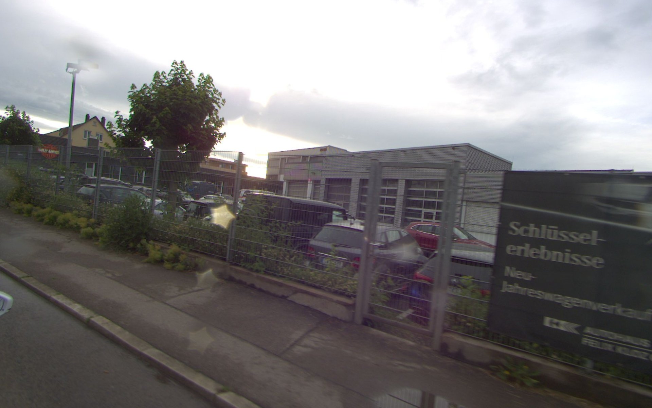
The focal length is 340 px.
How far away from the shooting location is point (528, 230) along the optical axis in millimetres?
3495

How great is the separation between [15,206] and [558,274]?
14727 mm

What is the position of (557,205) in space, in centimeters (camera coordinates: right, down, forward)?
(232, -7, 337)

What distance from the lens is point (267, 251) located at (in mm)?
5814

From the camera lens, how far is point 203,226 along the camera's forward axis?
7.14m

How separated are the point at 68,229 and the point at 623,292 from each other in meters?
11.1

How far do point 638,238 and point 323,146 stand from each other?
56.0m

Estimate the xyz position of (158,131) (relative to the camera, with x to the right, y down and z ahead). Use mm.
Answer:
(-5043, -2341, 9967)

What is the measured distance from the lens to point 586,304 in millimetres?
3201

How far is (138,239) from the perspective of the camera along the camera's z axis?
7036mm

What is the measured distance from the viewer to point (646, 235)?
3021mm

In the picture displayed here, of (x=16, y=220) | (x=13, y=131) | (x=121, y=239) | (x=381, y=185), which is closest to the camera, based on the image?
(x=381, y=185)

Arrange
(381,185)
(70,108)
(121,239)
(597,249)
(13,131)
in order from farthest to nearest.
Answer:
(13,131)
(70,108)
(121,239)
(381,185)
(597,249)

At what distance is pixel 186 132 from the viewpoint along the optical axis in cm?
1033

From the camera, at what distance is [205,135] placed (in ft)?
35.3

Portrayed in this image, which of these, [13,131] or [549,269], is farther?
[13,131]

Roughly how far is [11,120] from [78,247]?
2158cm

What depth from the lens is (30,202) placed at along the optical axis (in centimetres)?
1096

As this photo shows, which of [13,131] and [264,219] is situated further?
[13,131]

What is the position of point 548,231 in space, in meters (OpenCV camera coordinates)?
(2.25, 0.18, 3.41)

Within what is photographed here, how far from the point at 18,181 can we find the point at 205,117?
676 cm

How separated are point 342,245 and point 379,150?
2386cm

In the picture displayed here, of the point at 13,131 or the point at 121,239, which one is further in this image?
the point at 13,131
